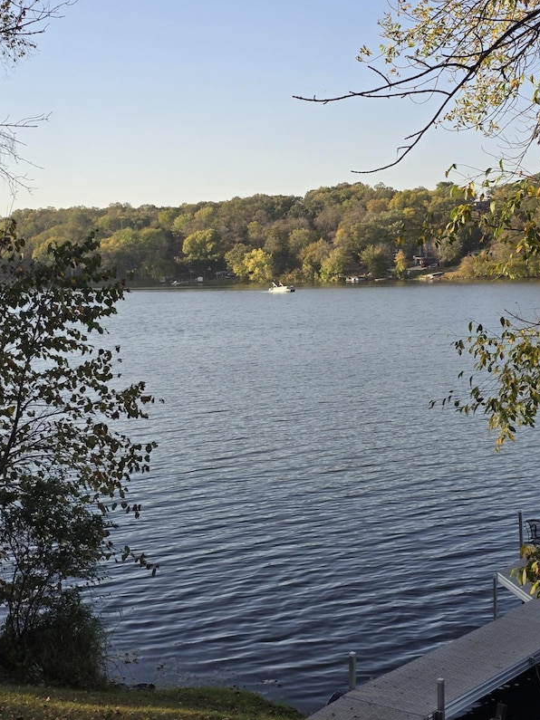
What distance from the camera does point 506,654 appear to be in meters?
15.3

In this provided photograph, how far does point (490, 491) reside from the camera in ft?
94.2

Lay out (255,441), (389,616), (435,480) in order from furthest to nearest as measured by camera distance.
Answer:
(255,441) → (435,480) → (389,616)

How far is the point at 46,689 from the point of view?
12456mm

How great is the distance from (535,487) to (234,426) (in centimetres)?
1636

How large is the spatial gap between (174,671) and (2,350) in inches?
292

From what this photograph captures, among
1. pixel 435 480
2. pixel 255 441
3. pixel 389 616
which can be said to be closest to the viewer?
pixel 389 616

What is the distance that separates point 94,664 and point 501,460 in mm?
21874

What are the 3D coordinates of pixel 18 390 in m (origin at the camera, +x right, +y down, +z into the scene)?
(-4.14, 0.51, 14.31)

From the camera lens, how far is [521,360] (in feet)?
27.9

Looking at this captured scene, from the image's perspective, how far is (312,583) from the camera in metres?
21.0

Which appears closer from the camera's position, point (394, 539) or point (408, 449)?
point (394, 539)

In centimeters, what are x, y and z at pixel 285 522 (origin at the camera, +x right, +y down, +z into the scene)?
(47, 485, 2592)

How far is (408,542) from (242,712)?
10893mm

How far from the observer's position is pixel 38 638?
14.2 meters

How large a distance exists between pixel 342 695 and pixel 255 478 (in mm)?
17027

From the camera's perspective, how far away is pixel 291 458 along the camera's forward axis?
33989 millimetres

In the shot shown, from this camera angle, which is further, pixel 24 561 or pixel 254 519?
pixel 254 519

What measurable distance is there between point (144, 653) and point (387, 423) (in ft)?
80.7

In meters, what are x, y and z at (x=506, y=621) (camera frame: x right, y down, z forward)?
(4.58, 5.09, 16.83)

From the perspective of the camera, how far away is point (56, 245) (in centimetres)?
1381

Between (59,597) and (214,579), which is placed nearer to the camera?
(59,597)

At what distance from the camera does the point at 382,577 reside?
21.3 meters
